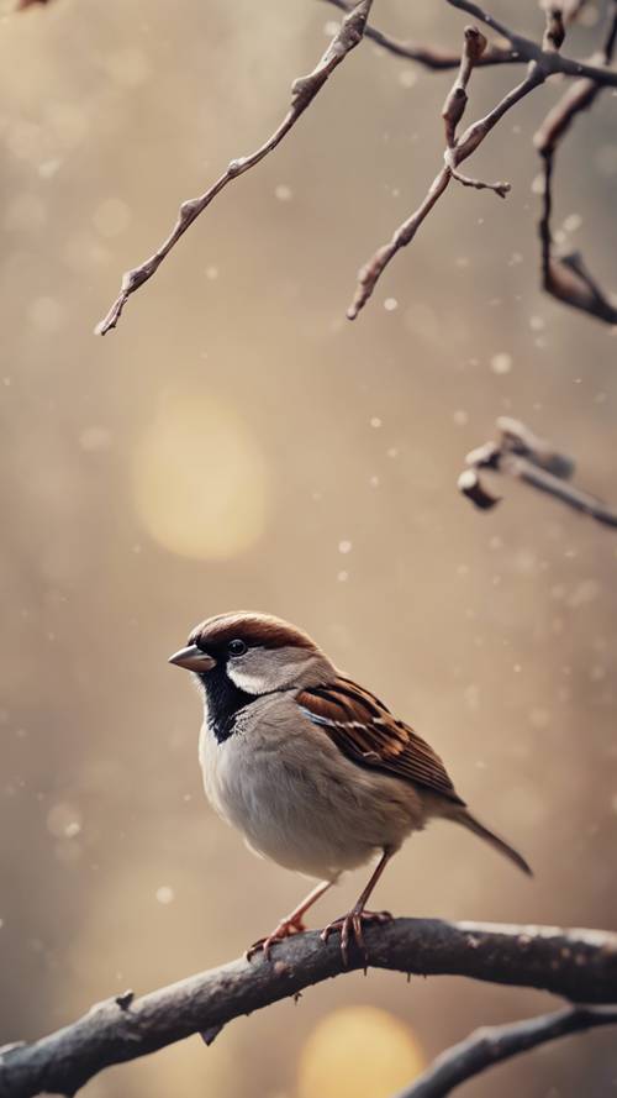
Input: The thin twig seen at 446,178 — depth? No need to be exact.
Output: about 48 cm
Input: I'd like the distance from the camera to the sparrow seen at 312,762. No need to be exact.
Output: about 60 cm
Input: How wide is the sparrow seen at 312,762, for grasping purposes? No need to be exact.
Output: about 7 cm
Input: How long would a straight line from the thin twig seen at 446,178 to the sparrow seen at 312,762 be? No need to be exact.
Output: about 22 cm
